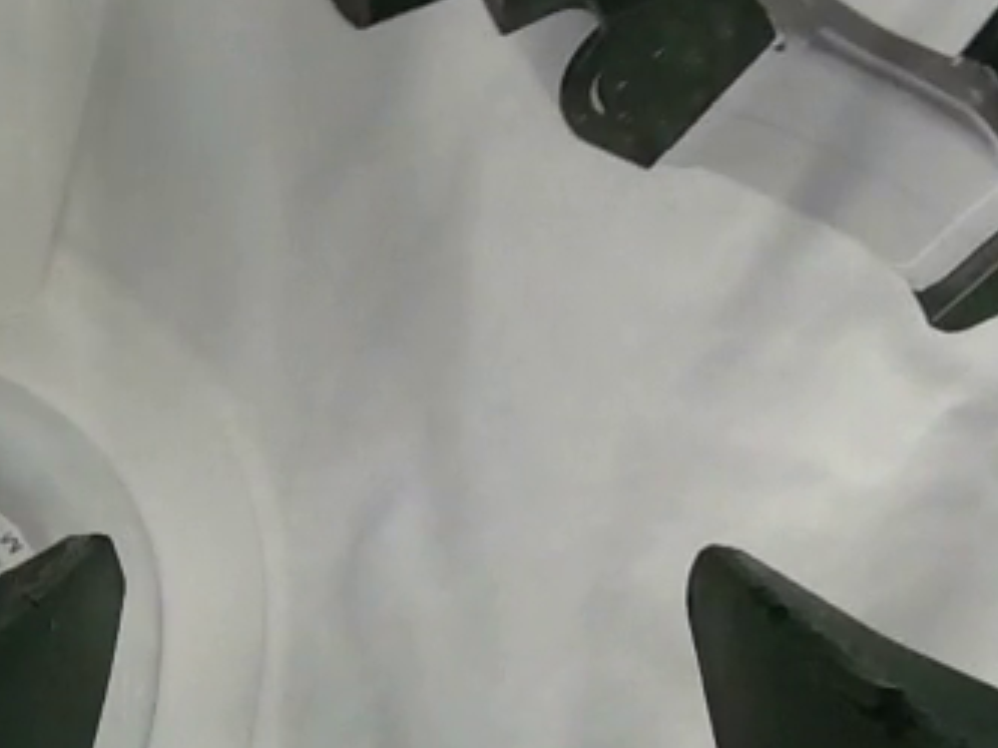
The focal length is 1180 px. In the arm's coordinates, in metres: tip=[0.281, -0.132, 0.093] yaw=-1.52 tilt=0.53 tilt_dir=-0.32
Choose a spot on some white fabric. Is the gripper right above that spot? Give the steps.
White fabric: at (431, 377)
Spot straight below the gripper: (320, 363)
Offset right in the picture ≈ 0.022 m
Offset up in the picture ≈ -0.004 m
Picture right, in the arm's axes = (cos(yaw), sin(yaw)) = (cos(-1.52), sin(-1.52)) = (0.051, -0.999)
Picture up, in the arm's axes = (-sin(yaw), cos(yaw)) = (0.999, 0.051)
Move = offset right × picture right + offset up × picture up = 0.022 × (0.051, -0.999) + (-0.004) × (0.999, 0.051) = (-0.003, -0.022) m
Goal = tip + move = (0.281, -0.132) + (-0.003, -0.022) = (0.278, -0.154) m
Length of the move = √((-0.003)² + (-0.022)²) = 0.022 m
Lined up (within 0.02 m)? 0.022 ≥ 0.02, so no
